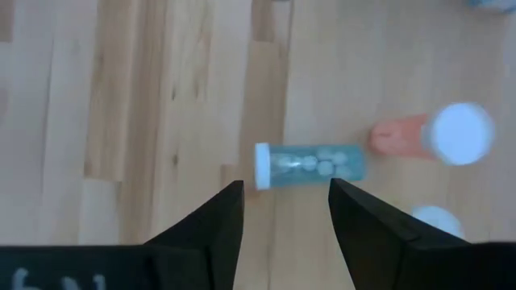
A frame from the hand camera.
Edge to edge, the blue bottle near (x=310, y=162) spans 2.3 cm.
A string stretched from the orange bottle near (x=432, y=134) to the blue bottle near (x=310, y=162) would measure 6.4 cm.
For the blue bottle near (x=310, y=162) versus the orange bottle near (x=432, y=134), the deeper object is the blue bottle.
